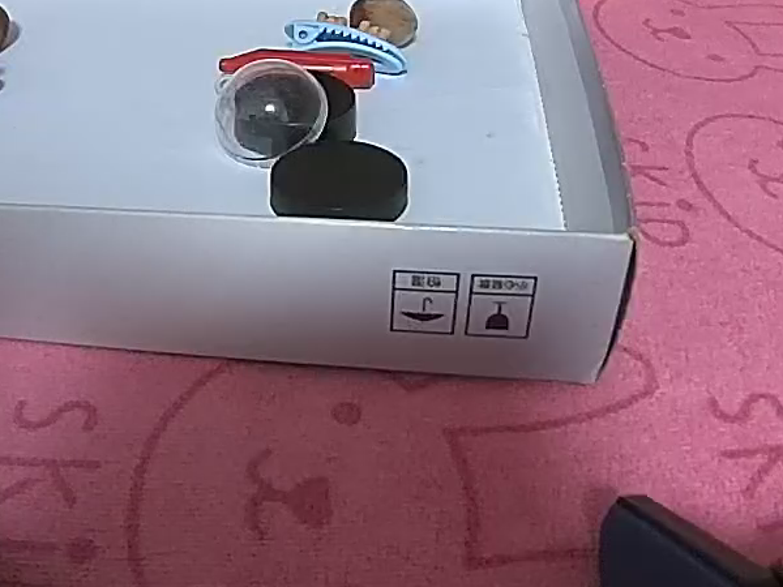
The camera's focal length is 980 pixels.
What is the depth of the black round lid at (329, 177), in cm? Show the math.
Physical size ≈ 3.3 cm
Endpoints: (272, 175), (408, 182)
Size in pixels = √((408 − 272)² + (182 − 175)²) = 136 px
Depth = focal length × physical size / size in pixels = 980 × 3.3 / 136 = 23.8 cm
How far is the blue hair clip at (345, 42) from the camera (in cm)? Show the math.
Physical size ≈ 3.8 cm
Endpoints: (288, 25), (406, 62)
Size in pixels = √((406 − 288)² + (62 − 25)²) = 124 px
Depth = focal length × physical size / size in pixels = 980 × 3.8 / 124 = 30.0 cm
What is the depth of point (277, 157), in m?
0.252
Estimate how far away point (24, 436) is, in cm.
17.6
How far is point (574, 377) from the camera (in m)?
0.184
